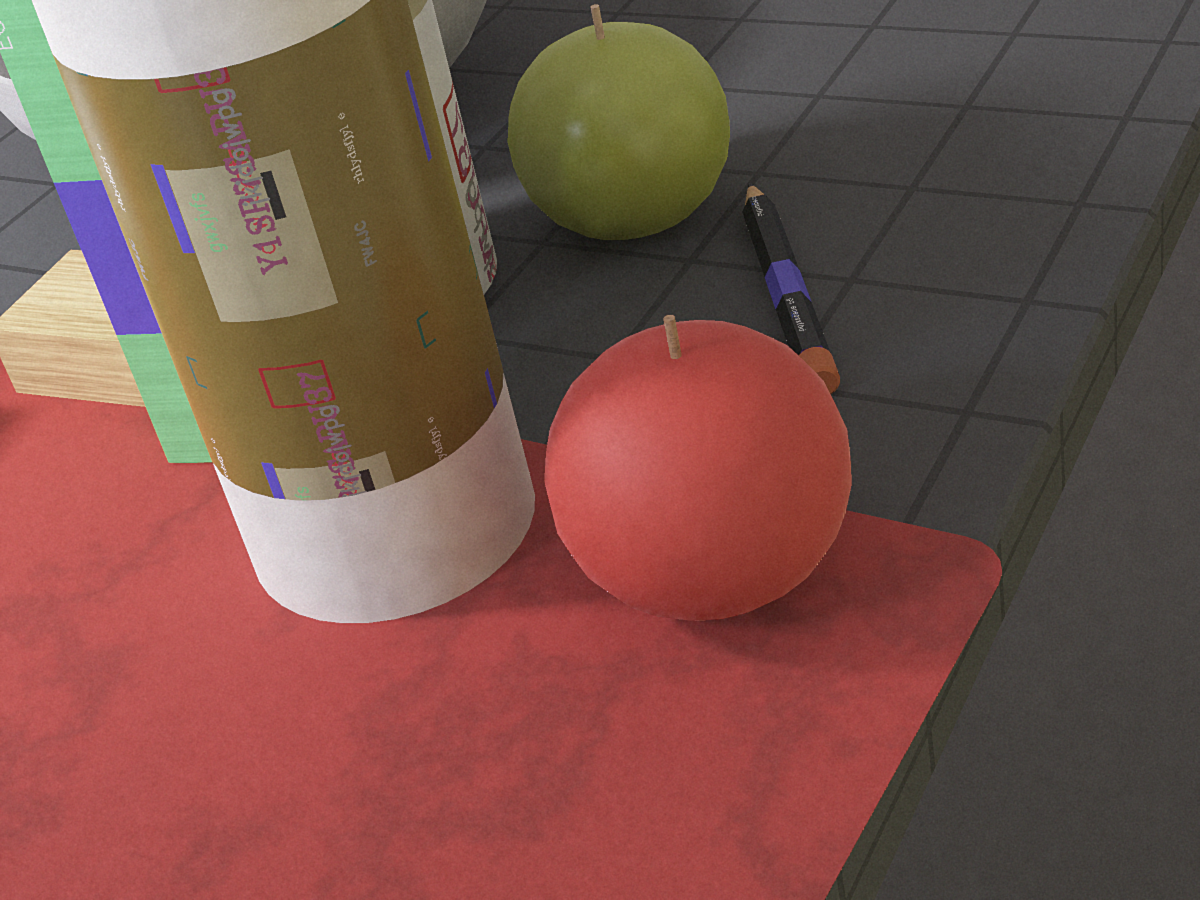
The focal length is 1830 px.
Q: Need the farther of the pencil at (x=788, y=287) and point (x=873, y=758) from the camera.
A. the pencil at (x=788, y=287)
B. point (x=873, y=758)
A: A.
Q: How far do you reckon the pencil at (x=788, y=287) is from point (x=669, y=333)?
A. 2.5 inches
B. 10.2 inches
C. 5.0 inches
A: C.
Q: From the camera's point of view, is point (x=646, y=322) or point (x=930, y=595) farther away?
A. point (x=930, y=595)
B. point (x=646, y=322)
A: B.
